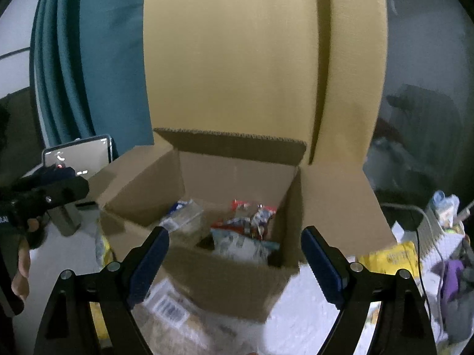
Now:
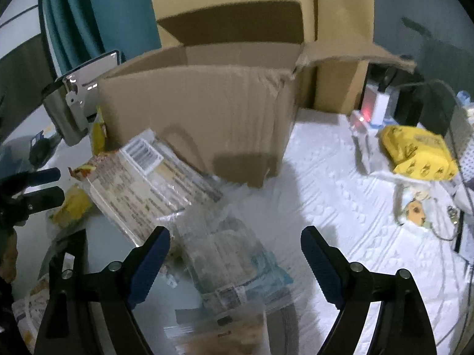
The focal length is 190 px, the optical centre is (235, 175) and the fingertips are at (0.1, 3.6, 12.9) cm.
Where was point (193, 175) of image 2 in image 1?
[214, 323]
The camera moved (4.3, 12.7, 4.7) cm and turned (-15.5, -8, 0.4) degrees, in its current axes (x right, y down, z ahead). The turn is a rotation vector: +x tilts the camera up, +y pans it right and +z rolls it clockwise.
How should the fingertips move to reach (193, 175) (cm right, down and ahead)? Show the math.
Match in image 1: (214, 323)
Lens distortion: too large to triangulate
Estimated depth ≈ 17.8 cm
Right of the camera = (x - centre x) * depth / focal length = (193 - 235) * 17.8 / 190 = -3.9 cm
Down from the camera = (y - centre y) * depth / focal length = (175 - 175) * 17.8 / 190 = 0.0 cm
From the fingertips = (right, down, depth) - fingertips = (-3.9, 0.0, 17.8) - (0.1, 3.6, 12.9) = (-4.0, -3.6, 4.9) cm
Is that point where the fingertips would close? no
